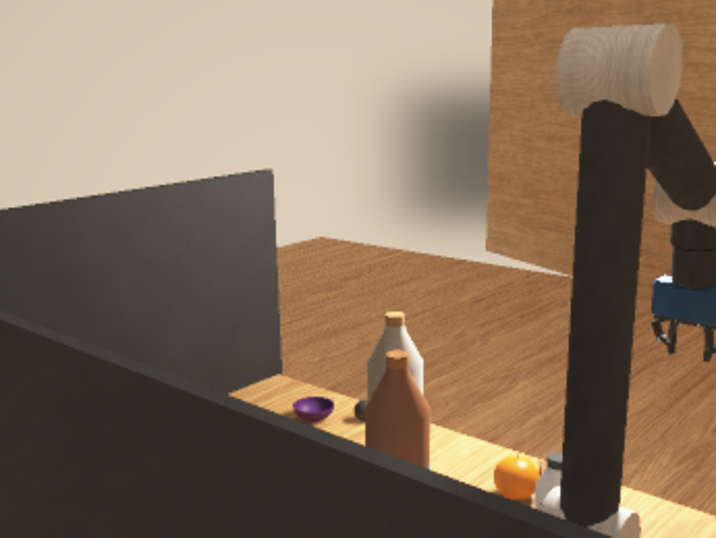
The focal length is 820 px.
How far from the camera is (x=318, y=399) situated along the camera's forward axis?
5.482 feet

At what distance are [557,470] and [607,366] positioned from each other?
11.14 inches

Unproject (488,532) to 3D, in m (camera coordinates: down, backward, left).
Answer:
(0.187, -0.580, -0.093)

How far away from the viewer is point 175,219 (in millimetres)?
1595

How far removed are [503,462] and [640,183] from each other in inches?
23.90

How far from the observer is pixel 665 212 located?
1148mm

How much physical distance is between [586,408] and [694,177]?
330mm

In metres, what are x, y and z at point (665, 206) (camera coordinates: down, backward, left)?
(-0.084, -1.142, -0.418)

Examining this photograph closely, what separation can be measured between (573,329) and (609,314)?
0.151 ft

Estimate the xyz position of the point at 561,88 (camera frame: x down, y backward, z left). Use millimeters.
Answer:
(-185, -863, -209)

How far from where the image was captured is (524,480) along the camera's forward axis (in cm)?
129.2

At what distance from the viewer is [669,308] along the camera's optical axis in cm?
119.9

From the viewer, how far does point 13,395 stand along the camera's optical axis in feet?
3.448

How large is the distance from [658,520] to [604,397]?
46.3cm

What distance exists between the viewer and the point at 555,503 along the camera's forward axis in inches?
39.02

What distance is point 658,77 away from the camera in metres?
0.822

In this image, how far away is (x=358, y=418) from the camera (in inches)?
63.52
